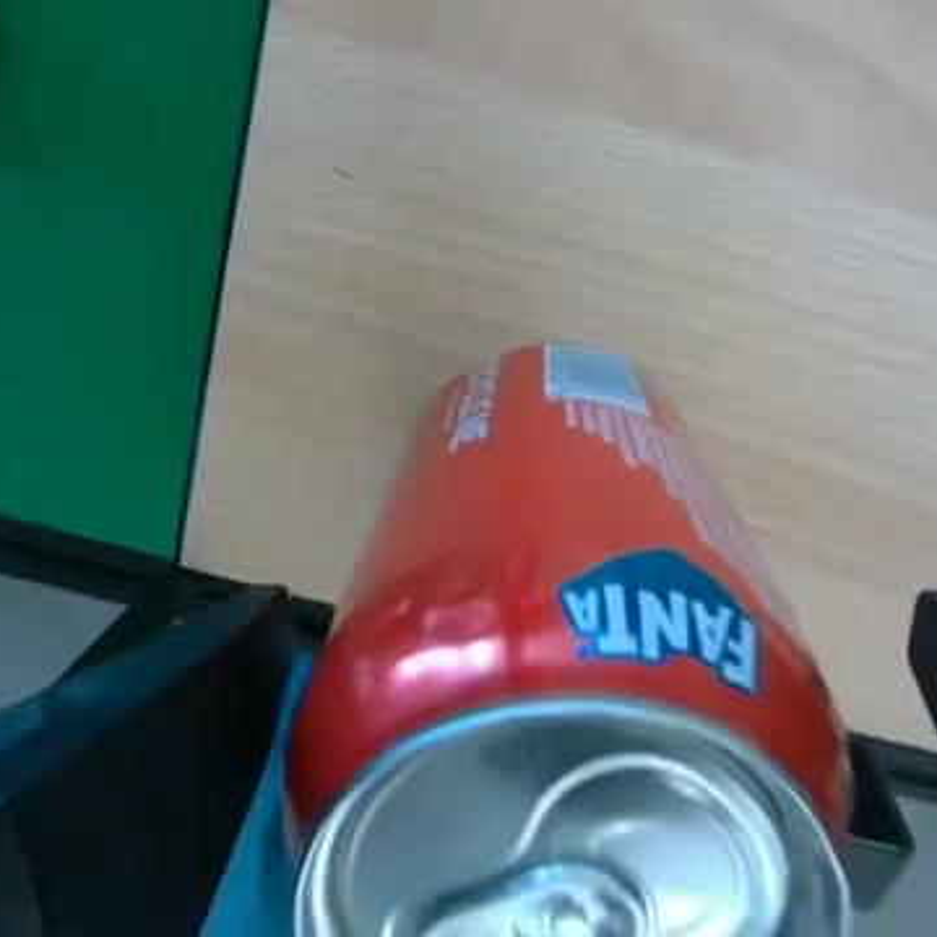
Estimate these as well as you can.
Operator: Work out how far the gripper fingertips are from the orange Fanta can at [560, 691]. Tell me briefly.
Robot: The orange Fanta can at [560, 691] sits 2.8 cm from the gripper's fingertips.
